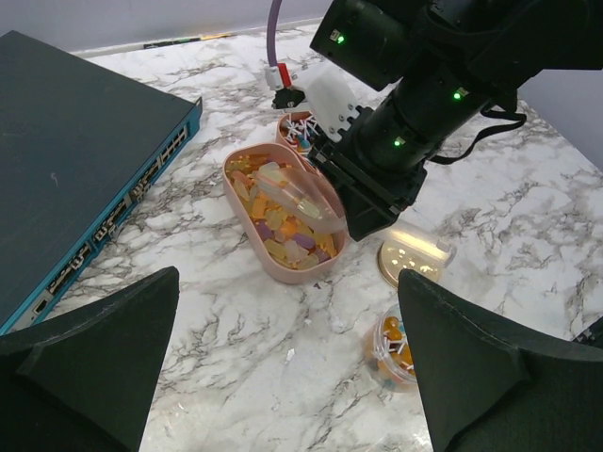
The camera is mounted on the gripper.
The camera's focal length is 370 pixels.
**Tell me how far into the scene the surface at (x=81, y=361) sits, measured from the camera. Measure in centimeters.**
8.4

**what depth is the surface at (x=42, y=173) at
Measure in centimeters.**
40.9

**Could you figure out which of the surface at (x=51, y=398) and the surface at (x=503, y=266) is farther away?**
surface at (x=503, y=266)

